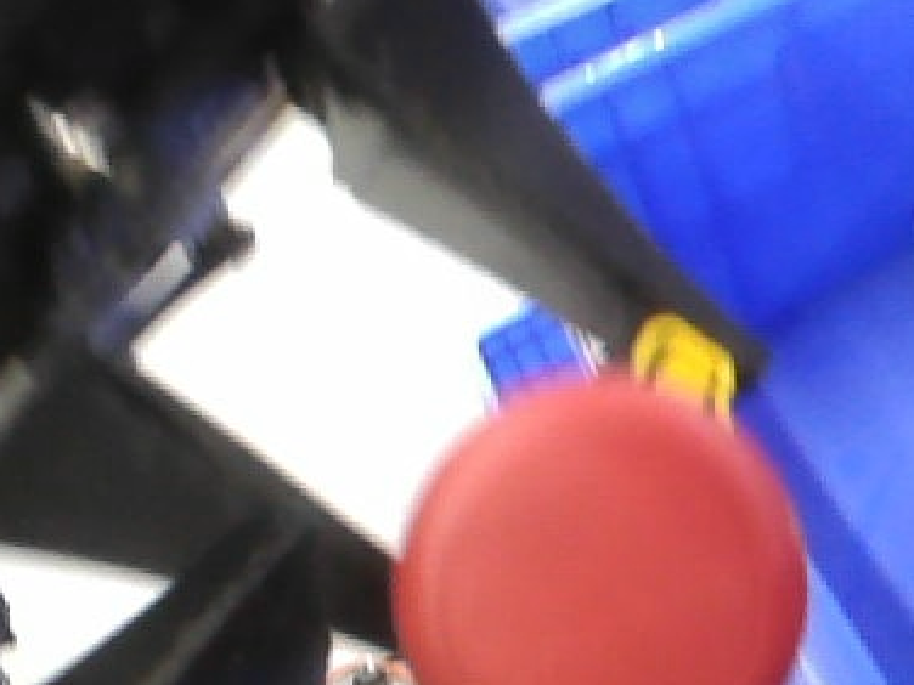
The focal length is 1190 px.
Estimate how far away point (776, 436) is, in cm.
50.2
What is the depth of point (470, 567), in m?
0.109
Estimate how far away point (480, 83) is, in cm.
15.0
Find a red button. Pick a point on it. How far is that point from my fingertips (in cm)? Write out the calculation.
Where the fingertips would meet: at (641, 582), depth ≈ 11.7 cm
Red button: at (604, 567), depth ≈ 10.9 cm
Ahead = object depth − fingertip depth = 10.9 − 11.7 = -0.8 cm
Right of the fingertips ≈ -0.4 cm
Down from the fingertips ≈ -0.4 cm
Distance = √(ahead² + right² + down²) = √((-0.8)² + (-0.4)² + (-0.4)²) = 1.0 cm
